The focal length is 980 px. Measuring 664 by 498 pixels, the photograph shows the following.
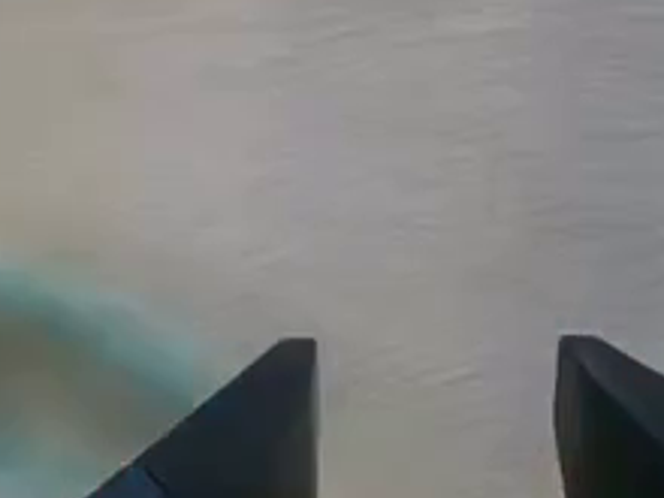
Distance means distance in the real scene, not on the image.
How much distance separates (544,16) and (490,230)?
0.128 ft

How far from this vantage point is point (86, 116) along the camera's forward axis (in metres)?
0.199

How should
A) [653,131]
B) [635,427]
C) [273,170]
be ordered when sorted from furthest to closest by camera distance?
[273,170] → [653,131] → [635,427]

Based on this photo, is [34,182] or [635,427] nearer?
[635,427]

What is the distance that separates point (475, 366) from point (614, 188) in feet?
0.131

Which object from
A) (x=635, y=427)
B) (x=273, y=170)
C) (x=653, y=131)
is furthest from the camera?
(x=273, y=170)

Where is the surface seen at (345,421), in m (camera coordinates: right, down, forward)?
(0.003, 0.032, 0.185)

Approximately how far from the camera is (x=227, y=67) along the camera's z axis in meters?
0.190

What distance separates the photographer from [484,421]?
17.8 centimetres

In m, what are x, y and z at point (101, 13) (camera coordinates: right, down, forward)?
(-0.046, -0.047, 0.198)

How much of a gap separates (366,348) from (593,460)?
0.093 meters

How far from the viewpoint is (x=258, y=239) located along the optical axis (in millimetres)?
189

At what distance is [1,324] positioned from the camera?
208 mm

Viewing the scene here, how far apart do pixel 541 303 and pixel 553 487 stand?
3.2 cm

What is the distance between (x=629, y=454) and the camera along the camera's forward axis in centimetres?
8.4

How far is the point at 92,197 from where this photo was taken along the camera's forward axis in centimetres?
20.0

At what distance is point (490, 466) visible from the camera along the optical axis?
17.8 centimetres

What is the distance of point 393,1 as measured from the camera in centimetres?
17.9

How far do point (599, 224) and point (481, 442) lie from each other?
0.044 m

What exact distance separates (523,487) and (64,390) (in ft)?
0.307

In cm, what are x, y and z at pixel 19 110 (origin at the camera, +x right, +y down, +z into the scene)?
(-6.4, -2.9, 20.4)

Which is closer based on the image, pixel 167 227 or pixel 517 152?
pixel 517 152

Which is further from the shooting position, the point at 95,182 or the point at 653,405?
the point at 95,182
